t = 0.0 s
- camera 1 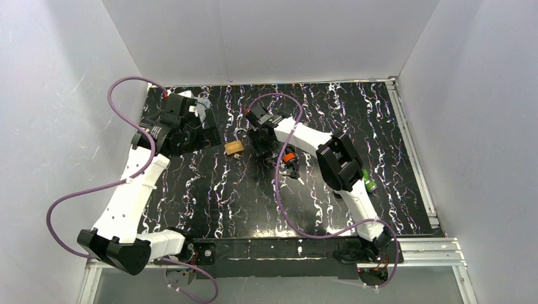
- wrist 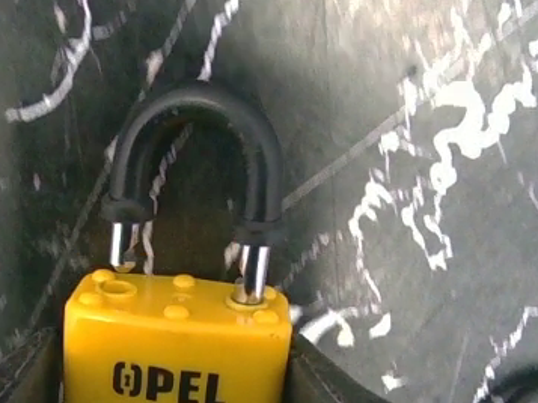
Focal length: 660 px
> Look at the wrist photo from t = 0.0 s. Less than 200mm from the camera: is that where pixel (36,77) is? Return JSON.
{"result": true}
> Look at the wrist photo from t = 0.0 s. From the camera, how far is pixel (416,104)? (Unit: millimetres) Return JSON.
{"result_mm": 135}
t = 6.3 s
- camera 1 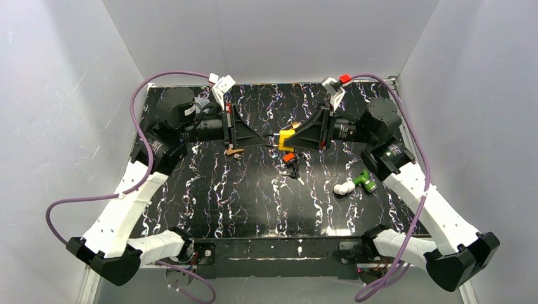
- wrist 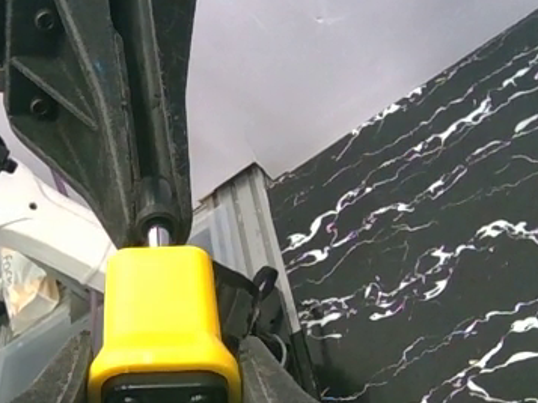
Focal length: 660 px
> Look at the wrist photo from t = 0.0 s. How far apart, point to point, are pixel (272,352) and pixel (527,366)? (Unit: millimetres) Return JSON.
{"result_mm": 72}
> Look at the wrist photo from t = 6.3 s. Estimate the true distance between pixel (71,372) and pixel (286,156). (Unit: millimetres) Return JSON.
{"result_mm": 766}
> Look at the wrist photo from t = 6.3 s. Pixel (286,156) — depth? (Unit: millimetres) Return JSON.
{"result_mm": 870}
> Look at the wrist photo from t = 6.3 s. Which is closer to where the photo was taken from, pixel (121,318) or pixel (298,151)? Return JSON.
{"result": "pixel (121,318)"}
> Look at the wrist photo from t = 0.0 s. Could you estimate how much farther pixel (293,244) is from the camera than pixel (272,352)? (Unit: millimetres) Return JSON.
{"result_mm": 20}
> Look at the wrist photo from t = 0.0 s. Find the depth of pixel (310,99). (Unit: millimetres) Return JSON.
{"result_mm": 132}
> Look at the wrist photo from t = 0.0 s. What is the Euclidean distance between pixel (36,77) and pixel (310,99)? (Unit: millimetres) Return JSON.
{"result_mm": 53}
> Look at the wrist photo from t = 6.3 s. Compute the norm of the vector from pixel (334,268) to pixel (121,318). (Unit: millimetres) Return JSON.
{"result_mm": 593}
